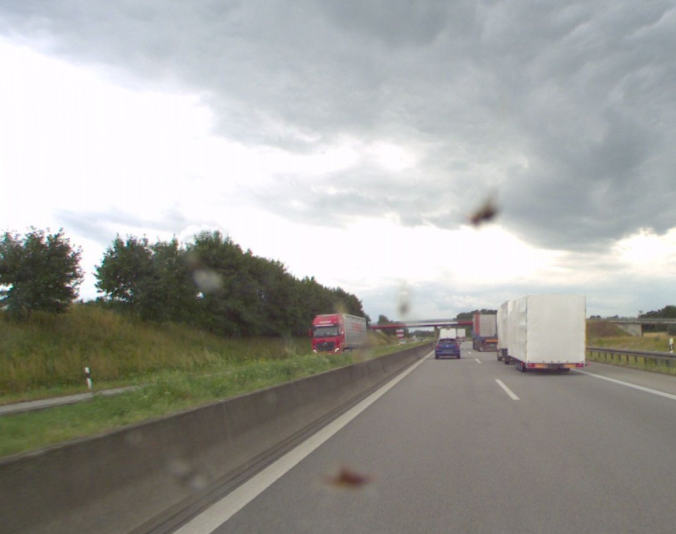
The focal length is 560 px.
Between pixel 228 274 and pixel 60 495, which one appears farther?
pixel 228 274

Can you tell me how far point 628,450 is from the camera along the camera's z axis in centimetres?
629

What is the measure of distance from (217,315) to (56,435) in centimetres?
5364

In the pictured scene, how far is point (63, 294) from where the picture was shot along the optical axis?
37.3 meters

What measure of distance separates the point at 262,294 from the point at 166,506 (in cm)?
6252

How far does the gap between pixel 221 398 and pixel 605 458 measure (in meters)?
4.73

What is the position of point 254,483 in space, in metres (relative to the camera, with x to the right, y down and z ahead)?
(-0.83, 2.25, 5.92)

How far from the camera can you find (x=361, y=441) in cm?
802

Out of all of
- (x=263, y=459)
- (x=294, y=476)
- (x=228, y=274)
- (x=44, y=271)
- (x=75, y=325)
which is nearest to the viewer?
(x=294, y=476)

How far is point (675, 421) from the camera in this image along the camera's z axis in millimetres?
8223

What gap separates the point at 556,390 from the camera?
45.2ft

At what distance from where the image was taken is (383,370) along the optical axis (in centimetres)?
2044

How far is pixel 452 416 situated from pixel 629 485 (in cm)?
522

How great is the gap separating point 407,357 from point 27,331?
66.1 ft

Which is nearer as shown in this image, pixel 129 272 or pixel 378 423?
pixel 378 423

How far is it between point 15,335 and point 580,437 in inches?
1292

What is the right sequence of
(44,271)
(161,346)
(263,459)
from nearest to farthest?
(263,459)
(44,271)
(161,346)

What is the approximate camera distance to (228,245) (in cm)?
6169

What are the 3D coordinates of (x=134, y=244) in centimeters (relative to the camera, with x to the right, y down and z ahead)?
(-1502, -143, 4780)

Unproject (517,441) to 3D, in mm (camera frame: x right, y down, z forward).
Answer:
(2507, 2386, 7249)

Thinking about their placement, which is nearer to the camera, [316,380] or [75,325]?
[316,380]

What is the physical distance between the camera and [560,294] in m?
18.5

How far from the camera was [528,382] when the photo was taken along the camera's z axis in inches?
642
